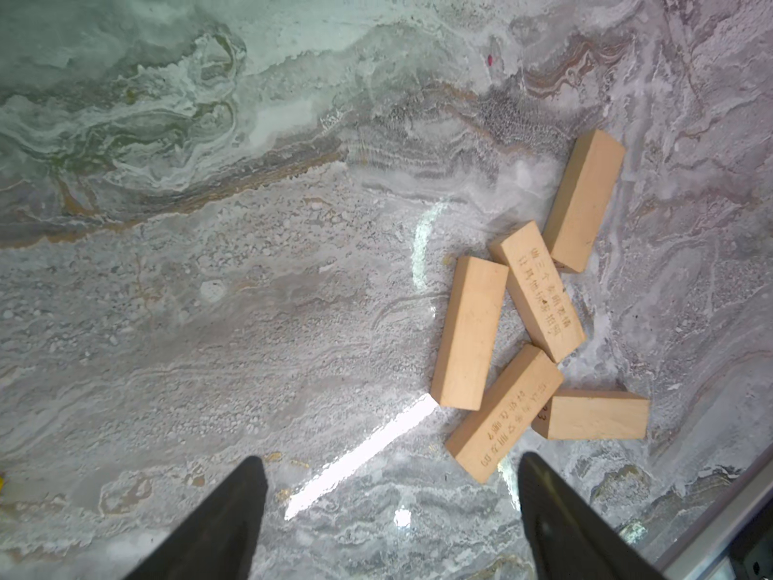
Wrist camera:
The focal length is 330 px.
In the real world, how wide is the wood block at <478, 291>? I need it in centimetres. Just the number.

2.8

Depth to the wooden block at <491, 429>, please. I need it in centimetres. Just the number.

17.8

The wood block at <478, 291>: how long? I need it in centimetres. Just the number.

7.4

